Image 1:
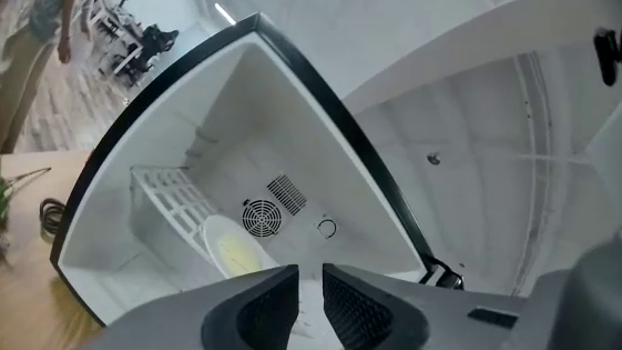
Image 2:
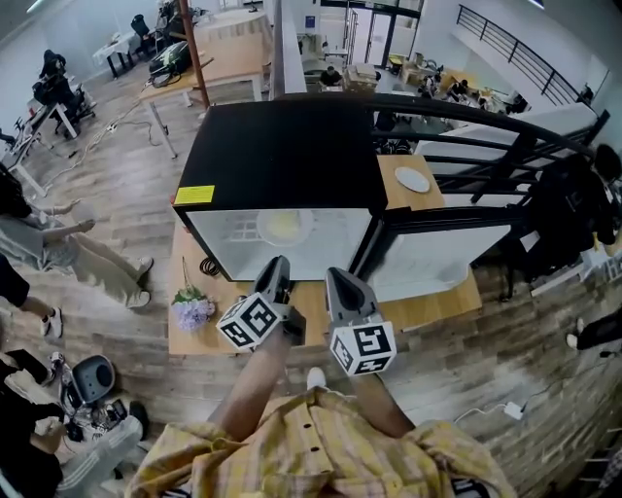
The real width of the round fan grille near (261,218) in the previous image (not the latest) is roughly 8.4 cm.
